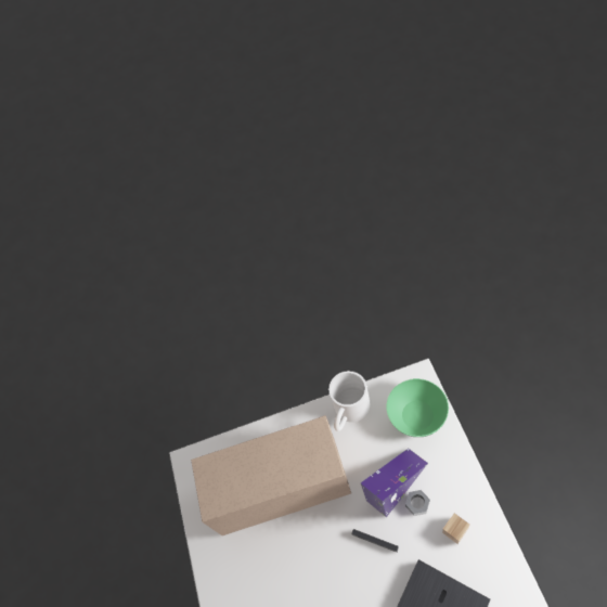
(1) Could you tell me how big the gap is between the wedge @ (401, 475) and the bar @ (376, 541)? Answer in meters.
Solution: 0.040 meters.
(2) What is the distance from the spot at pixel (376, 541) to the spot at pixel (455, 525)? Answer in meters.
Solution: 0.139 meters.
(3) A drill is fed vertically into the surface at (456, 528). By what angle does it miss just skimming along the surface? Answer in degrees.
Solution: 89°.
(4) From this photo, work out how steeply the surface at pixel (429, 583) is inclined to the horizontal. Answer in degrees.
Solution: 0°.
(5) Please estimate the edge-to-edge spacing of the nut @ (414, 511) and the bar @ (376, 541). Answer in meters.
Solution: 0.060 meters.
